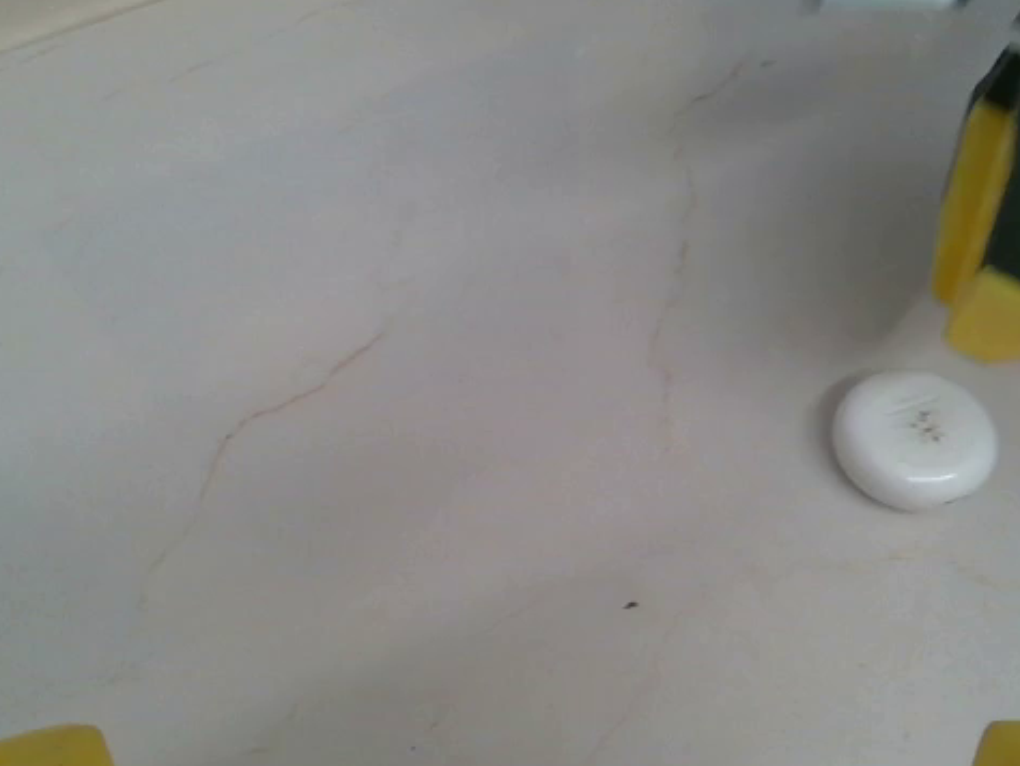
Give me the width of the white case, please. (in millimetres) 50
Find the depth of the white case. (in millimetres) 268
